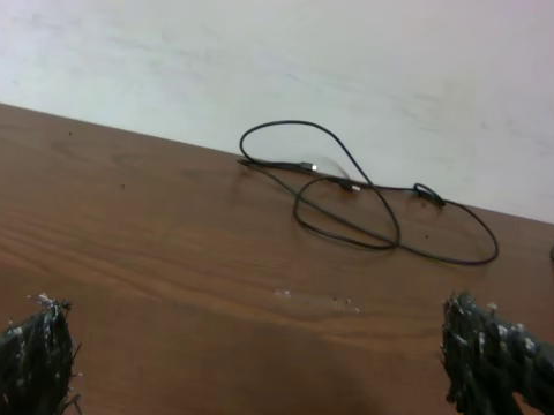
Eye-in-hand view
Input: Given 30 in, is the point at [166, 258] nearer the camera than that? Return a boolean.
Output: true
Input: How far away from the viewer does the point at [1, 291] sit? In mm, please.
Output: 291 mm
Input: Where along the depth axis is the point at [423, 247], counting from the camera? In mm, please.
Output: 481 mm
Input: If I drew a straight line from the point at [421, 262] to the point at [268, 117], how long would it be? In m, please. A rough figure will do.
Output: 0.31 m
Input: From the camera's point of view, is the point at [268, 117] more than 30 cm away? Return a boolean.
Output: true
